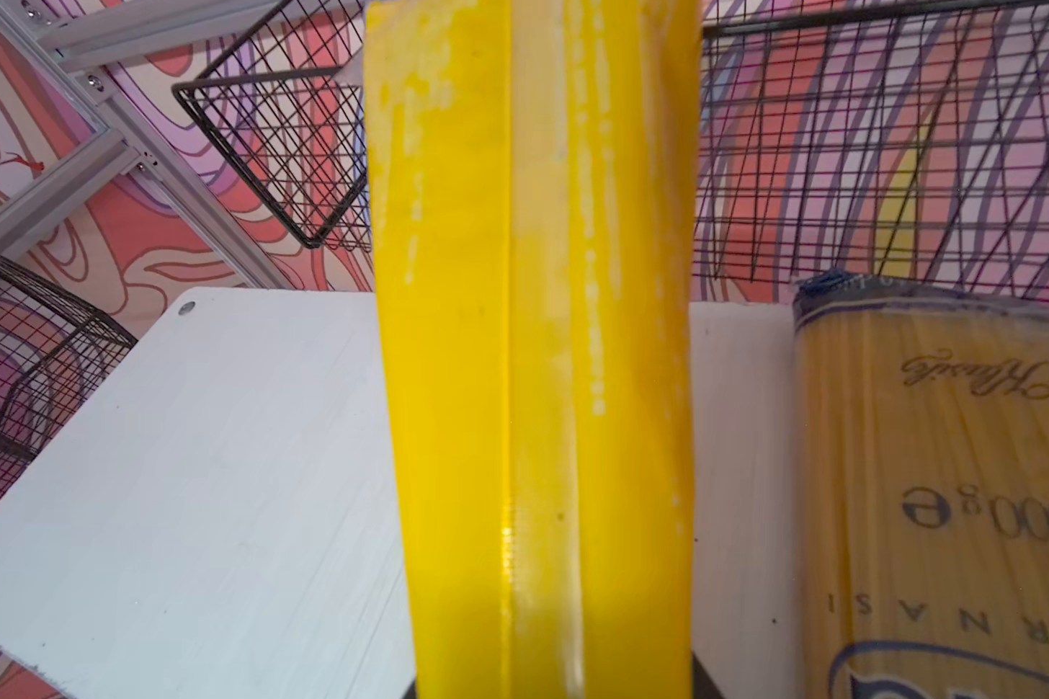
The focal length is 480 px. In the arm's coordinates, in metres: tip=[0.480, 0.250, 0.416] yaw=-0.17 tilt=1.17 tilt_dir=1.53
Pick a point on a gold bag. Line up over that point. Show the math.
Gold bag: pixel (1009, 507)
Where the gripper would land: (544, 654)
Gap right in the image: about 0.102 m
Gap up in the image: about 0.027 m
Image right, in the arm's axes = (cos(yaw), sin(yaw)) = (cos(-0.17), sin(-0.17)) = (0.986, -0.169)
Image up, in the arm's axes = (-sin(yaw), cos(yaw)) = (0.169, 0.986)
Move = gap right * image right + gap up * image up = 0.102 * (0.986, -0.169) + 0.027 * (0.169, 0.986) = (0.105, 0.009) m
Target = tip + move = (0.480, 0.250) + (0.105, 0.009) = (0.585, 0.259) m
Length of the move = sqrt(0.105^2 + 0.009^2) = 0.105 m
Lined up before moving (within 0.02 m)? 0.105 >= 0.02, so no
